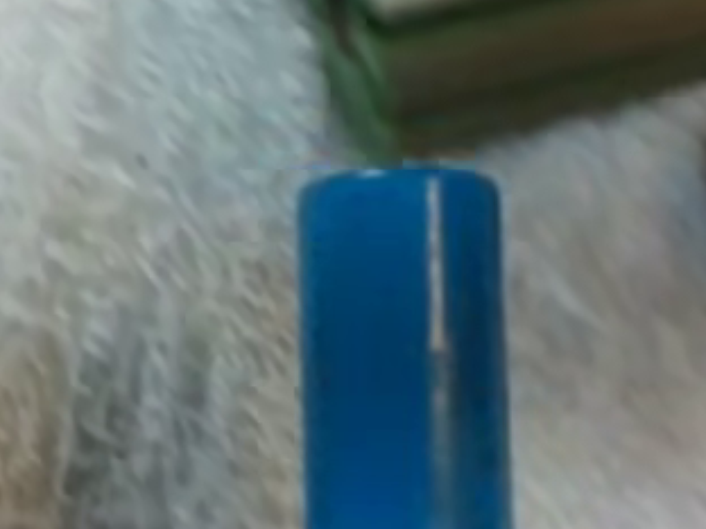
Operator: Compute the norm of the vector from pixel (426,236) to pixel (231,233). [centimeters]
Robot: Approx. 6.4 centimeters
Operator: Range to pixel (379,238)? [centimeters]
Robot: Approx. 9.9 centimeters
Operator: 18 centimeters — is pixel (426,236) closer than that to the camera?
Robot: Yes
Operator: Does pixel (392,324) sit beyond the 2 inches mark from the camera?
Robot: Yes
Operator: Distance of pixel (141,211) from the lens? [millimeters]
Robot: Approx. 159 millimeters
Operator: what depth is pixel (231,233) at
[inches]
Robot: Approx. 6.3 inches
